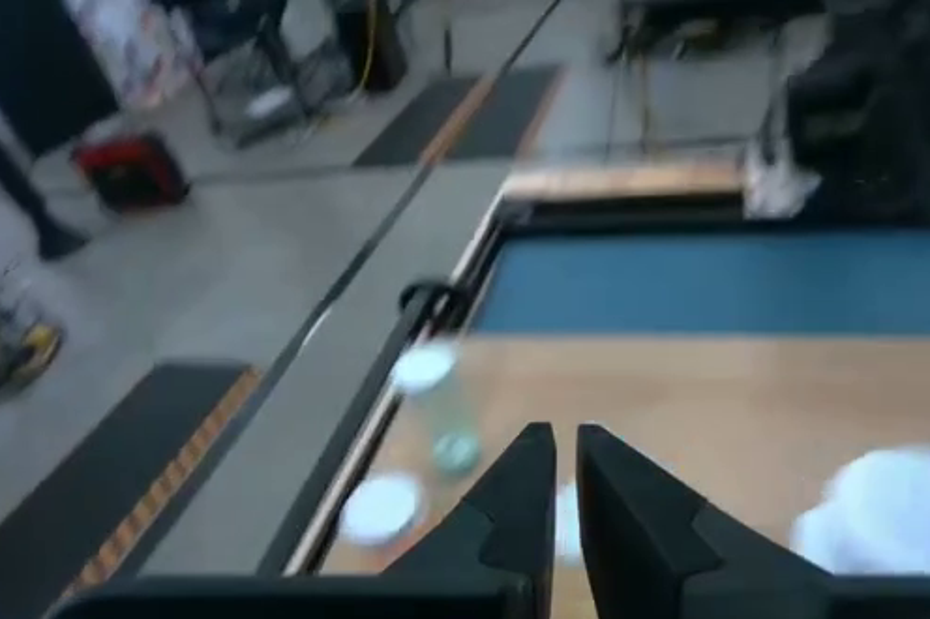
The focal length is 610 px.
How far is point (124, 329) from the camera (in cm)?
243.4
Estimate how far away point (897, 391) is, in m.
0.27
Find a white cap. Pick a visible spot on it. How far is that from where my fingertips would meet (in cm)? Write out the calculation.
Where the fingertips would meet: at (566, 449), depth ≈ 11.0 cm
White cap: at (381, 513), depth ≈ 19.8 cm
Ahead = object depth - fingertip depth = 19.8 - 11.0 = 8.8 cm
Right of the fingertips ≈ -5.2 cm
Down from the fingertips ≈ 3.6 cm
Distance = √(ahead² + right² + down²) = √(8.8² + (-5.2)² + 3.6²) = 10.8 cm
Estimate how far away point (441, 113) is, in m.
3.53
